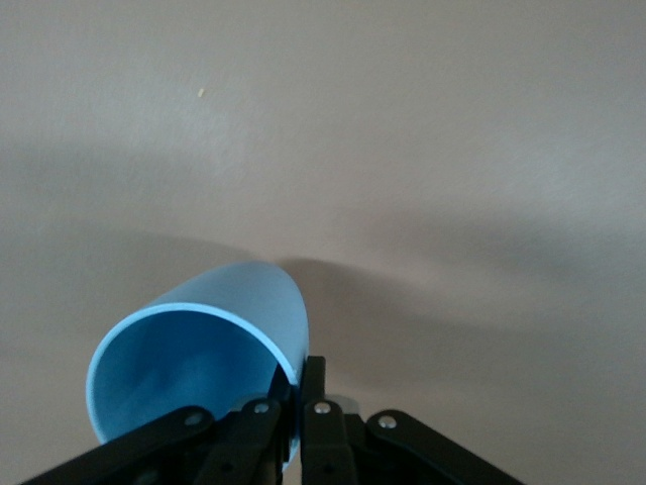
Input: Measure the straight-line distance from the point at (282,306) to the light-blue cup seen at (207,354).
[a] 2.4 inches [b] 7.5 inches [c] 4.3 inches
Output: [a]
Input: Now find how far the point at (21,409) is from the point at (450,466).
[a] 6.3 inches [b] 2.9 inches [c] 1.4 inches [d] 13.5 inches
Output: [d]
Input: Is it the case that the point at (282,306) lies farther from the camera than the light-blue cup seen at (207,354)?
[a] No [b] Yes
Output: [a]
Input: Report the depth value at the point at (450,466).
[a] 0.6 inches [b] 3.7 inches [c] 2.0 inches [d] 1.1 inches
Output: [b]
Input: I'd like to know which is nearer the camera: the point at (296,185) or the point at (21,409).
[a] the point at (296,185) [b] the point at (21,409)
Output: [a]
Input: How far away does the point at (286,90) sit from the point where this was shot?
[a] 19.0 inches [b] 9.7 inches
Output: [b]
Input: Work out how far the point at (60,122) is from the camera's viewpoint.
[a] 10.3 inches [b] 20.5 inches
Output: [a]
